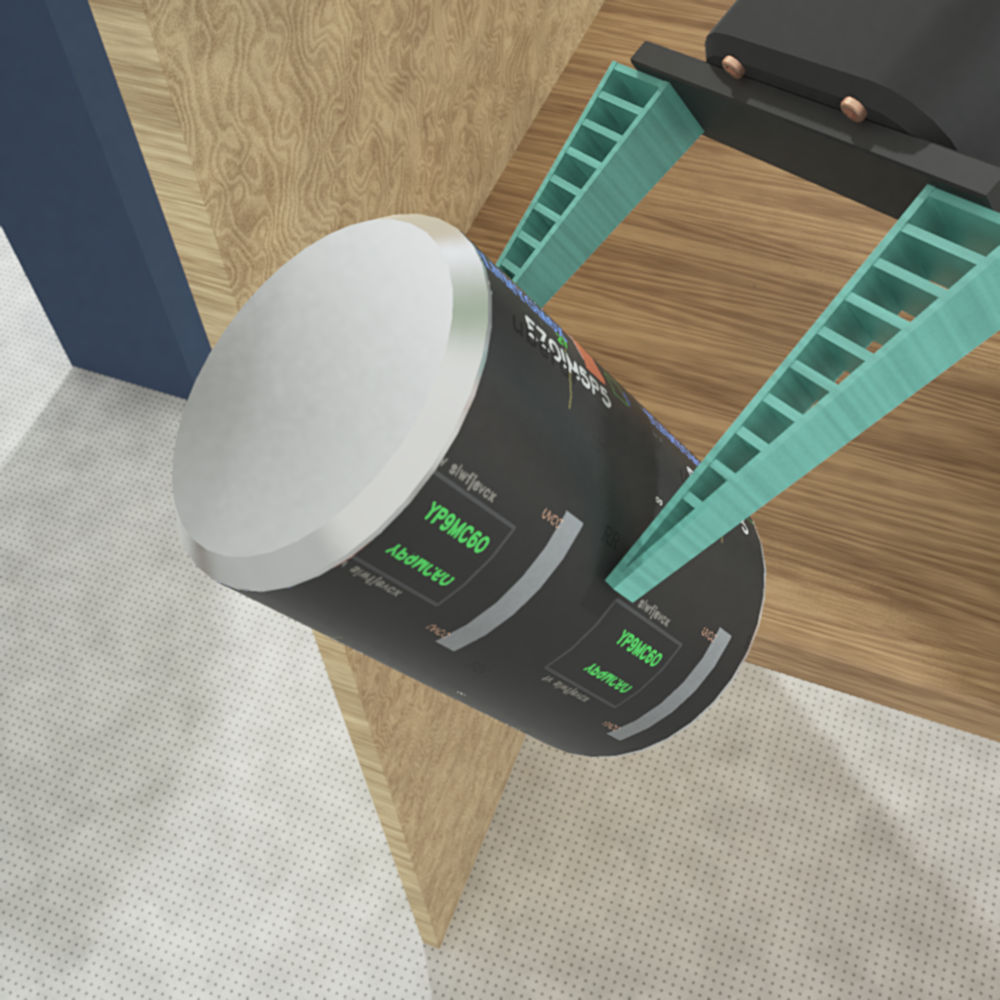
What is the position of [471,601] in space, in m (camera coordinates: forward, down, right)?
(0.191, 0.017, -0.005)

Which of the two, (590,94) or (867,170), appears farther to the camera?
(590,94)

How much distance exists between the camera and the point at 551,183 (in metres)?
0.260

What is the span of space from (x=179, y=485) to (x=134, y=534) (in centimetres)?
145.0

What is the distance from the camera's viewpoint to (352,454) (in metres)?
0.177

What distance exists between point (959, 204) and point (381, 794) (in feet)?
2.498

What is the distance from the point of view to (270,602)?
190 mm

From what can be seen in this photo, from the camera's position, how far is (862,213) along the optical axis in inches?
26.29

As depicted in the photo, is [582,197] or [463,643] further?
[582,197]

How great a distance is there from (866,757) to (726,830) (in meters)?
0.196

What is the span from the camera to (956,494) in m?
0.549

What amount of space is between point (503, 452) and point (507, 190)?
54.4 cm

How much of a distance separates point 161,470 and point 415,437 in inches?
61.00

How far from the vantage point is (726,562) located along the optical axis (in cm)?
23.2

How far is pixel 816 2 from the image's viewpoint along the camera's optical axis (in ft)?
0.701

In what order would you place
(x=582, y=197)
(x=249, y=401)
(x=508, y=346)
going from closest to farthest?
1. (x=508, y=346)
2. (x=249, y=401)
3. (x=582, y=197)

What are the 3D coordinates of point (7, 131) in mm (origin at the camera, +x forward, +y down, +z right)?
(1374, -447, -598)

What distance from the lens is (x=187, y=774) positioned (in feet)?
4.497

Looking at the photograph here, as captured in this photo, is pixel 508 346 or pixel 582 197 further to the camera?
pixel 582 197

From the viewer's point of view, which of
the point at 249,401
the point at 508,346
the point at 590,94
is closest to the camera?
the point at 508,346

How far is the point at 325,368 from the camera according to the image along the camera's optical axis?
7.56 inches

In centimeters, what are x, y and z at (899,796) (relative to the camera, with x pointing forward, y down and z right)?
(132.2, 34.6, 46.7)

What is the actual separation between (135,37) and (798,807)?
1.183m
